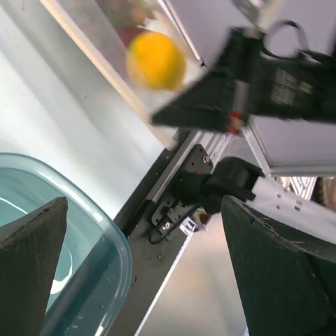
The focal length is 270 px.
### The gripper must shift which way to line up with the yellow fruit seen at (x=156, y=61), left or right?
right

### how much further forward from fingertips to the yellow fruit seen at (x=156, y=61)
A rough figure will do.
204 mm

